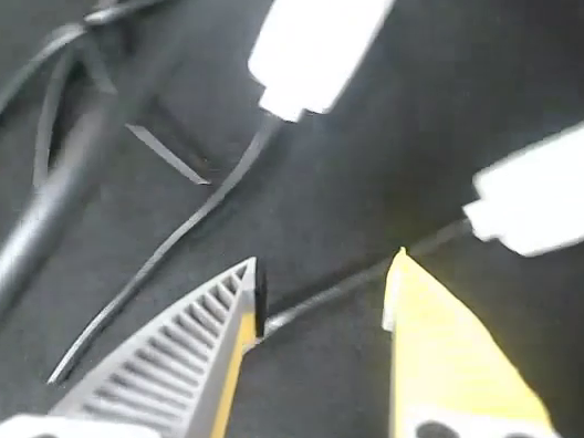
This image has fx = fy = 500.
1. What's the length of the vector from the thin black lead located at (327, 289) to the spot at (299, 376)?
0.034 metres
2. Distance of the spot at (207, 363) relative to the spot at (580, 395)?
0.158 metres
3. Estimate the camera's range to the thin black lead located at (327, 289).
0.187 metres
